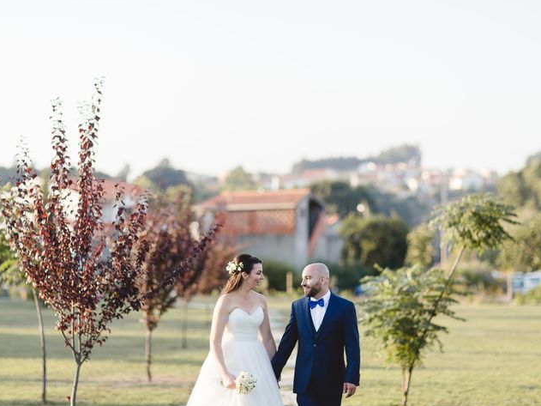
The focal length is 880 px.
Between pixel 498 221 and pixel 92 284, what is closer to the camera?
pixel 92 284

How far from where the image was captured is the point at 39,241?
1098cm

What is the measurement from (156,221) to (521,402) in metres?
7.62

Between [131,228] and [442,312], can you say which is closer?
[131,228]

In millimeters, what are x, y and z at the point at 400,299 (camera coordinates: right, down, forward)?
(1957, 1442, 13275)

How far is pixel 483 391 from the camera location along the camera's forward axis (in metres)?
16.2

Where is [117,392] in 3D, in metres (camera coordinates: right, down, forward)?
(-2.74, 3.40, 15.86)

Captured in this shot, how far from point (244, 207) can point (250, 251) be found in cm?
387

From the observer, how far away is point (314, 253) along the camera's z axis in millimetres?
74379

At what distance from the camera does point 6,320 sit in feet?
116

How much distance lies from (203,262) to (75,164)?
13.7 m

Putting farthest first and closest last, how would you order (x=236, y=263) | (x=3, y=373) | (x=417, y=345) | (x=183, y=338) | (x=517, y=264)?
1. (x=517, y=264)
2. (x=183, y=338)
3. (x=3, y=373)
4. (x=417, y=345)
5. (x=236, y=263)

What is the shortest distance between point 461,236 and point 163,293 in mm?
7076

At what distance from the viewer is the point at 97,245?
11.2 meters

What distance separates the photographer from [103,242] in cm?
1086

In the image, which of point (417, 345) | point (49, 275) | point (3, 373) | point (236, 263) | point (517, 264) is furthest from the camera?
point (517, 264)

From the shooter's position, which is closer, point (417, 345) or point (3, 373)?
point (417, 345)

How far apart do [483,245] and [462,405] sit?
2.88 metres

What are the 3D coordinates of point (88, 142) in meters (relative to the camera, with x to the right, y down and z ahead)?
(-2.24, -0.75, 10.91)

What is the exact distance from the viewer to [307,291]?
7.87 metres

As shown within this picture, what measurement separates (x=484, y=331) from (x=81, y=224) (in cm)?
2338

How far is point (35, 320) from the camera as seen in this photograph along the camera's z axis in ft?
118

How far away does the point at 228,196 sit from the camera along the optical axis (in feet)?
240
